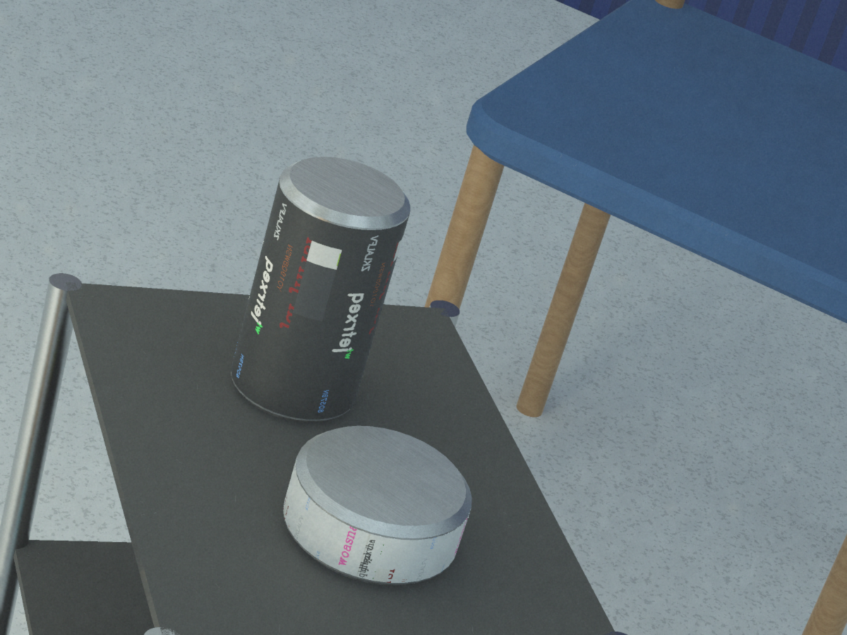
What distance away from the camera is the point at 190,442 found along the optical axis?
3.408ft

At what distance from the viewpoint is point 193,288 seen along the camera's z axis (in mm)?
2212

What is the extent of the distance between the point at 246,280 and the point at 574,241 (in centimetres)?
38.1

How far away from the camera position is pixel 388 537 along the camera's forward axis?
3.157 feet

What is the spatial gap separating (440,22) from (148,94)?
0.580 m

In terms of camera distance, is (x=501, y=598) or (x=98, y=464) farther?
(x=98, y=464)

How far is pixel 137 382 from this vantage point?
1.072 metres

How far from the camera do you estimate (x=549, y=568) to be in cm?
102.7

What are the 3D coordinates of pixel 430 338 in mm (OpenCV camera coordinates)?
(4, 12, 1183)

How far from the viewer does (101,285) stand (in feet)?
3.744

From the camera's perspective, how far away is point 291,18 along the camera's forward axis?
2.879 metres

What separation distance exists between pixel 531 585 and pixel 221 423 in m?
0.176

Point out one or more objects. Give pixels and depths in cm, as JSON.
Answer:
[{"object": "can", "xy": [377, 505], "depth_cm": 97.3}]

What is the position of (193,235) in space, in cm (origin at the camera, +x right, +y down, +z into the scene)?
(-25.0, -8.9, 230.7)

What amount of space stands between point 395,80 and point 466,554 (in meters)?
1.825

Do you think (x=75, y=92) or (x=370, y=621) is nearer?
(x=370, y=621)

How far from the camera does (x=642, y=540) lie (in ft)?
6.661
